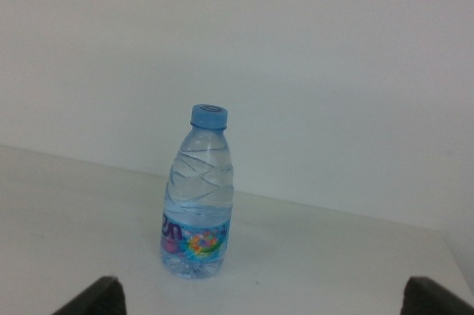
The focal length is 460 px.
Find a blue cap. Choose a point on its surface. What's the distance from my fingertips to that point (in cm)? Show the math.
Where the fingertips would meet: at (267, 306), depth ≈ 11.9 cm
Blue cap: at (208, 115), depth ≈ 40.8 cm
Ahead = object depth − fingertip depth = 40.8 − 11.9 = 28.9 cm
Right of the fingertips ≈ -3.6 cm
Down from the fingertips ≈ -9.2 cm
Total distance = √(ahead² + right² + down²) = √(28.9² + (-3.6)² + (-9.2)²) = 30.5 cm
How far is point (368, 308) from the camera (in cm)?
46.6
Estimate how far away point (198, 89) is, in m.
0.636
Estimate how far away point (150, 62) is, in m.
0.631
